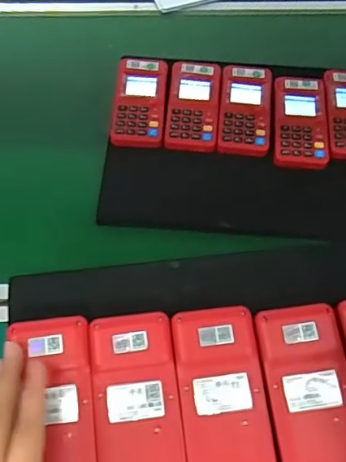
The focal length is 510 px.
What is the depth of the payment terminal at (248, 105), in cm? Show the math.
Endpoints: (249, 66), (242, 154)
Actual span ≈ 10.8 cm
Span in pixels = √((249 - 242)² + (154 - 66)²) = 88 px
Depth = focal length · actual span / span in pixels = 510 · 10.8 / 88 = 62.6 cm
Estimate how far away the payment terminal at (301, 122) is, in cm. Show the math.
Endpoints: (302, 77), (301, 168)
Actual span ≈ 10.9 cm
Span in pixels = √((302 - 301)² + (168 - 77)²) = 91 px
Depth = focal length · actual span / span in pixels = 510 · 10.9 / 91 = 61.1 cm
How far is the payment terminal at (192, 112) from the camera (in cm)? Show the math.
Endpoints: (196, 62), (189, 150)
Actual span ≈ 10.9 cm
Span in pixels = √((196 - 189)² + (150 - 62)²) = 88 px
Depth = focal length · actual span / span in pixels = 510 · 10.9 / 88 = 63.2 cm
